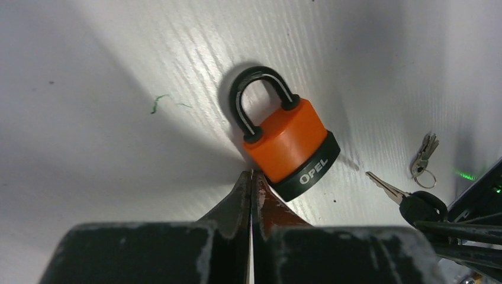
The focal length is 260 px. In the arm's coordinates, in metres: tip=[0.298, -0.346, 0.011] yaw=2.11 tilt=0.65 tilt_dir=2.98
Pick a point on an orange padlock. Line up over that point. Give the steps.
Orange padlock: at (292, 147)
Where the gripper would land: (249, 172)
Error right in the image ≈ 0.013 m
Error up in the image ≈ 0.022 m
Image right, in the arm's axes = (cos(yaw), sin(yaw)) = (cos(2.11), sin(2.11)) = (-0.513, 0.858)
Image up, in the arm's axes = (-sin(yaw), cos(yaw)) = (-0.858, -0.513)
Move = error right * image right + error up * image up = 0.013 * (-0.513, 0.858) + 0.022 * (-0.858, -0.513) = (-0.026, 0.000) m
Goal = tip + move = (0.298, -0.346) + (-0.026, 0.000) = (0.272, -0.346) m
Distance to move = sqrt((-0.026)^2 + 0.000^2) = 0.026 m
Lined up to begin with (within 0.02 m)? 0.026 >= 0.02, so no
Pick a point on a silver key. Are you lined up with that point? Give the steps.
Silver key: at (394, 192)
Where the gripper would land: (249, 172)
Error right in the image ≈ 0.100 m
Error up in the image ≈ -0.028 m
Image right, in the arm's axes = (cos(yaw), sin(yaw)) = (cos(2.11), sin(2.11)) = (-0.513, 0.858)
Image up, in the arm's axes = (-sin(yaw), cos(yaw)) = (-0.858, -0.513)
Move = error right * image right + error up * image up = 0.100 * (-0.513, 0.858) + (-0.028) * (-0.858, -0.513) = (-0.027, 0.100) m
Goal = tip + move = (0.298, -0.346) + (-0.027, 0.100) = (0.271, -0.246) m
Distance to move = sqrt((-0.027)^2 + 0.100^2) = 0.104 m
Lined up (within 0.02 m)? 0.104 >= 0.02, so no
